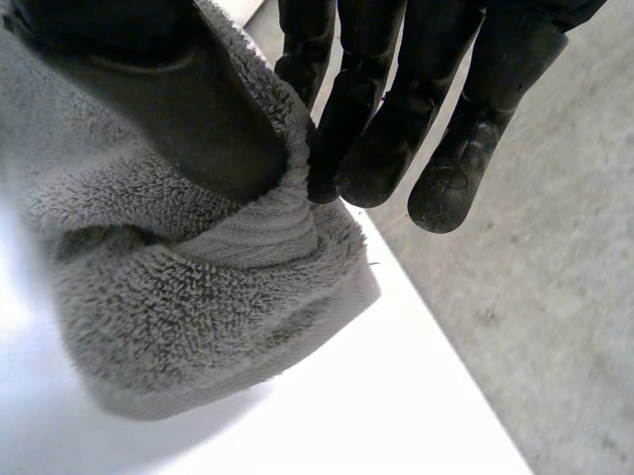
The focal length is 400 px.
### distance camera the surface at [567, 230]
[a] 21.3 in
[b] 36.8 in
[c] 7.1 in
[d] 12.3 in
a

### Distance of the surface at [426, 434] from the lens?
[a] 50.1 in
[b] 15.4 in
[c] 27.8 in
b

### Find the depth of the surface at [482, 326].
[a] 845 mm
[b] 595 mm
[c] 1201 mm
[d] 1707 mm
b

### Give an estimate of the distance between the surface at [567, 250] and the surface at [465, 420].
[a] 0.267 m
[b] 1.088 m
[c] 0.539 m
a

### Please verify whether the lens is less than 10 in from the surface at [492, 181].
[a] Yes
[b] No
b

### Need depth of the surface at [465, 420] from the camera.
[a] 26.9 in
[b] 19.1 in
b

